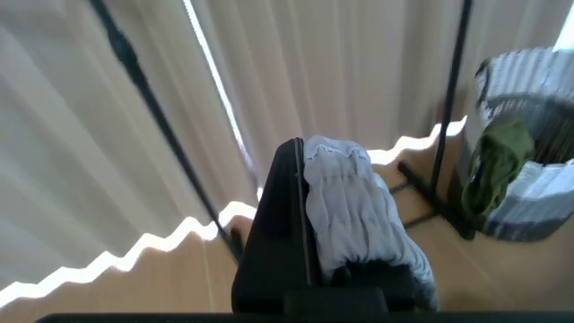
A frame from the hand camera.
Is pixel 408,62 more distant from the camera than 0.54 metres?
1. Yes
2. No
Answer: 1. Yes
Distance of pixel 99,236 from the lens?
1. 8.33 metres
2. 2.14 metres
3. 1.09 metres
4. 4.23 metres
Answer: 3. 1.09 metres
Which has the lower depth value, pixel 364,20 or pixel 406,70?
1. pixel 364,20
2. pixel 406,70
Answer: 1. pixel 364,20
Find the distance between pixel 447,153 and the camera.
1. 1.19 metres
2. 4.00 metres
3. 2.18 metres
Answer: 1. 1.19 metres
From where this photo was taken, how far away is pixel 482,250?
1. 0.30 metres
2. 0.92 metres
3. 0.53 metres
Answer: 2. 0.92 metres
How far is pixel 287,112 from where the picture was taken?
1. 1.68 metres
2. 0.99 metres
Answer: 2. 0.99 metres
